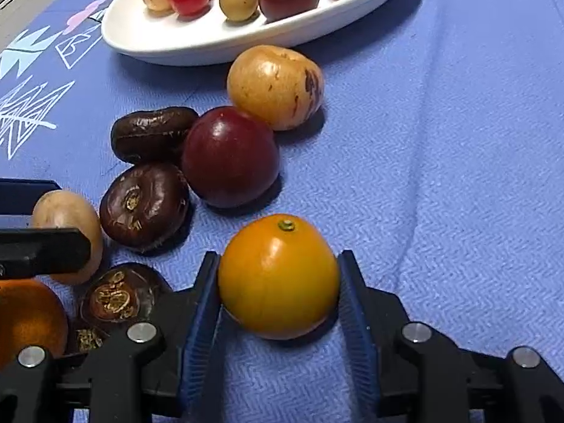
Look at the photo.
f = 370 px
Operator: how wide the orange at pixel (277, 268) is?
Robot: about 1.4 inches
Operator: Calculate the distance from the orange at pixel (277, 268) to the white plate at pixel (335, 14).
Robot: about 5.4 inches
Operator: What's farther from the viewpoint: the orange at pixel (277, 268) or the white plate?
Robot: the white plate
